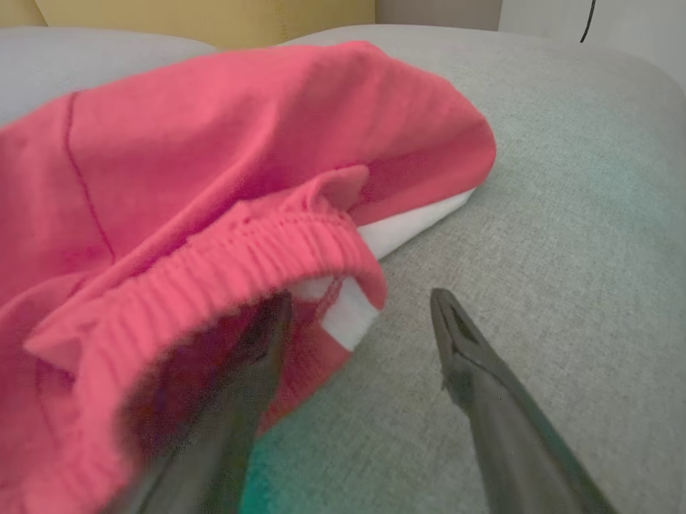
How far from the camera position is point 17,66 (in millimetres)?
558

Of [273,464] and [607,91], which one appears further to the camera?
[607,91]

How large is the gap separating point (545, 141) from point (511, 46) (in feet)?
0.720

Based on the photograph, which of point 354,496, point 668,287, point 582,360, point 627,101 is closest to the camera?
point 354,496

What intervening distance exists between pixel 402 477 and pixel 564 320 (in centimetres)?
8.1

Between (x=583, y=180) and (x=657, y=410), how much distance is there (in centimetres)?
12.5

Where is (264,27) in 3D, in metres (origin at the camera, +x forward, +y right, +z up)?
(0.641, -0.141, 0.413)

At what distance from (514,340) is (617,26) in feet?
3.278

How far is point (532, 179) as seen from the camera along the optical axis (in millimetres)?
181

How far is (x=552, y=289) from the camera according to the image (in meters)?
0.131

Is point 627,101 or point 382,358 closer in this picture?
point 382,358

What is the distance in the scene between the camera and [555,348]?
0.375 feet

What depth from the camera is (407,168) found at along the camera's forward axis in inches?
5.73

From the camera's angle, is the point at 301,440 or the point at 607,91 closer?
the point at 301,440

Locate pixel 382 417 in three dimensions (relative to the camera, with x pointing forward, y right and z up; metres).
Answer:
(0.100, 0.012, -0.047)

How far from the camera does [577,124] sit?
8.84 inches

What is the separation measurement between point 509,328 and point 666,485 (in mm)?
59

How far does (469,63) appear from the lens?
31.6 cm

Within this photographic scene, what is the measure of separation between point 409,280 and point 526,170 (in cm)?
10.7

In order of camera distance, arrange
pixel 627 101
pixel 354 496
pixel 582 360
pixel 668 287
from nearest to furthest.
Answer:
pixel 354 496 < pixel 582 360 < pixel 668 287 < pixel 627 101

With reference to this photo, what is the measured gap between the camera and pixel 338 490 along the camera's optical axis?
0.288 feet

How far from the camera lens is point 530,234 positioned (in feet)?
0.497

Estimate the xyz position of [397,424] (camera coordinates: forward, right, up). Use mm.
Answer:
(98, 16, -49)
